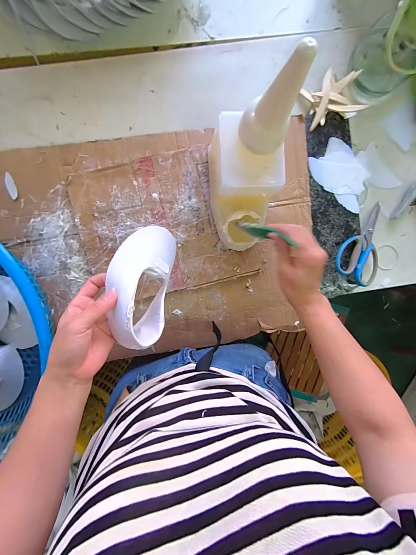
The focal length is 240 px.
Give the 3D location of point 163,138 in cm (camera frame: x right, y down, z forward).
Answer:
(-8.6, -27.1, 47.5)

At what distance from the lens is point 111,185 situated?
0.466 meters

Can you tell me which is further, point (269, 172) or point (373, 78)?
point (373, 78)

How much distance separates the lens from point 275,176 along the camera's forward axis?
378 millimetres

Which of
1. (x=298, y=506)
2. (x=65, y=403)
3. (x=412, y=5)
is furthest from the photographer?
(x=412, y=5)

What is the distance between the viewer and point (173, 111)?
49.8 centimetres

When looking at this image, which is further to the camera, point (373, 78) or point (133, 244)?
point (373, 78)

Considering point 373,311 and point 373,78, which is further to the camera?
point 373,311

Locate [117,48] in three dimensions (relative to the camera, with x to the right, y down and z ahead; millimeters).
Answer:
(-186, -468, 501)

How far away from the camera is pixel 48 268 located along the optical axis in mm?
488

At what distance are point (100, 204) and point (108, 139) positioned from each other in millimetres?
127

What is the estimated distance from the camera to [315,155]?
1.636 feet

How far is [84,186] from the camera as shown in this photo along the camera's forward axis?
1.508 feet

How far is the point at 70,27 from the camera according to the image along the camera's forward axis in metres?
0.456

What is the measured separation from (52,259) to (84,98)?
0.320m

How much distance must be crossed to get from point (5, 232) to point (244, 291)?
0.483 metres

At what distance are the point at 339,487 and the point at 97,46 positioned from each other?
779 millimetres

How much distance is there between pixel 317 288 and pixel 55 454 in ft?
1.278

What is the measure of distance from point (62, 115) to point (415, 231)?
78.2 cm

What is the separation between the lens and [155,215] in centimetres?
47.6

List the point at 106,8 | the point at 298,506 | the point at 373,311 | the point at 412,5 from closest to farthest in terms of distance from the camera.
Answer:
the point at 298,506, the point at 412,5, the point at 106,8, the point at 373,311

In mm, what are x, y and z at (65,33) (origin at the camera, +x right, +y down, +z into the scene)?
(-269, -459, 460)

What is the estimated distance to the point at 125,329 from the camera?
0.303 m
